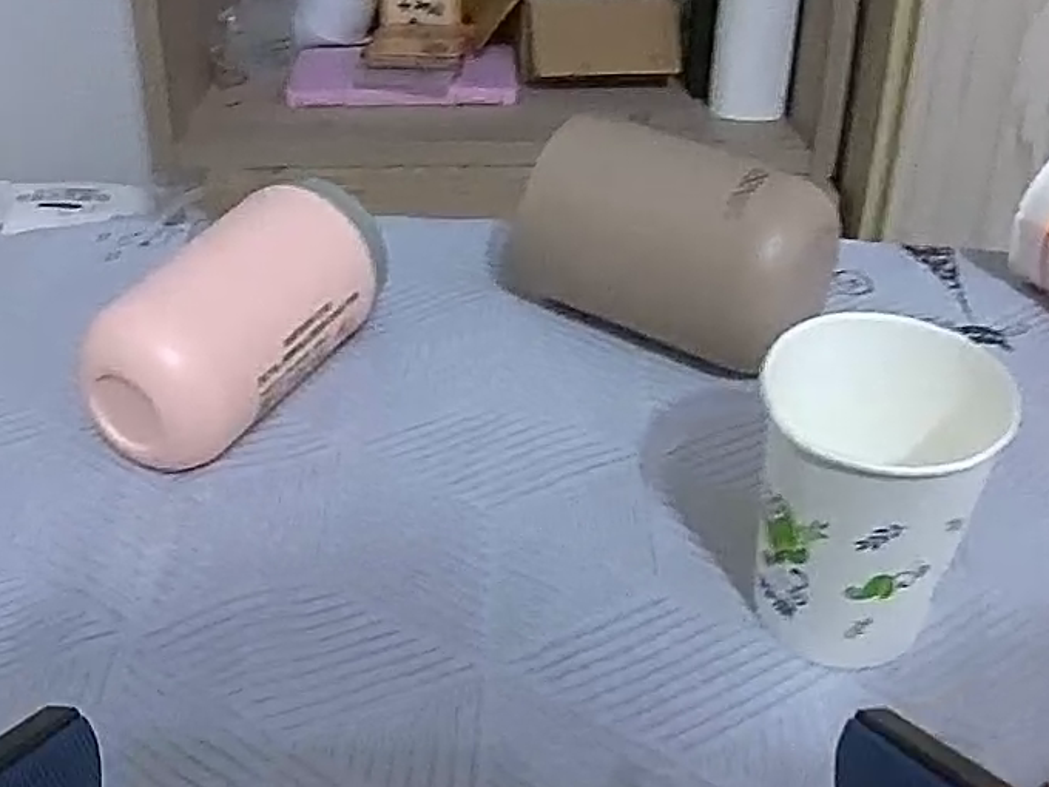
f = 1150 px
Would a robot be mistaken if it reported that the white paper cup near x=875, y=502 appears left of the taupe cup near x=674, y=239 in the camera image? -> yes
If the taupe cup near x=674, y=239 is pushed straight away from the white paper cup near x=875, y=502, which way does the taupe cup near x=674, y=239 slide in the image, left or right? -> left
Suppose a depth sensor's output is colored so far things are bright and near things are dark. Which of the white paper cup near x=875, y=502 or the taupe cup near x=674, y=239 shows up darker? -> the white paper cup
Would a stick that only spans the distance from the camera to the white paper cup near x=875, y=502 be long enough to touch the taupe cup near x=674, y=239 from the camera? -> no
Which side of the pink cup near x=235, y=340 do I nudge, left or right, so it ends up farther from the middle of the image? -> right
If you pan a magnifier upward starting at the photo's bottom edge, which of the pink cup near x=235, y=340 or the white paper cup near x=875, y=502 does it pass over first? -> the white paper cup
